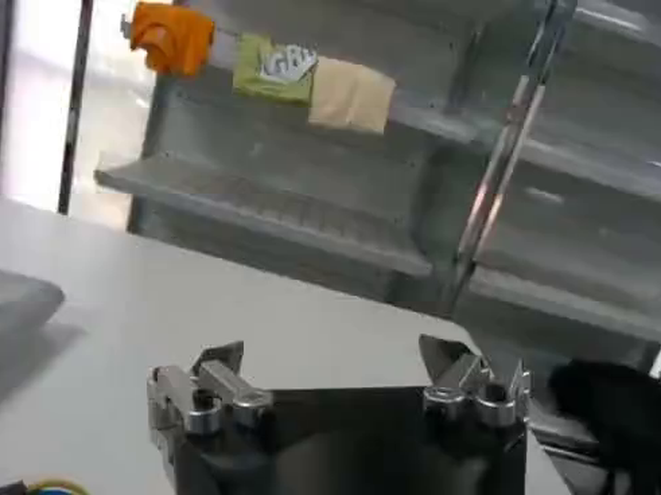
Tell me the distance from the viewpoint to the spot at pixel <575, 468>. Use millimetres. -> Around 1262 millimetres.
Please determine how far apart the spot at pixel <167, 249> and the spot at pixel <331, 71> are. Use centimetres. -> Around 65.9 centimetres.
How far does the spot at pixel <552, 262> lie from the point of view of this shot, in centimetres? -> Around 155.3 centimetres.
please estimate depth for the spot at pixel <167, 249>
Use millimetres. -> Around 602 millimetres.
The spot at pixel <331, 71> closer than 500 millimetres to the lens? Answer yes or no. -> No.
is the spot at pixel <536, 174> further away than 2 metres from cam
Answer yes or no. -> No.
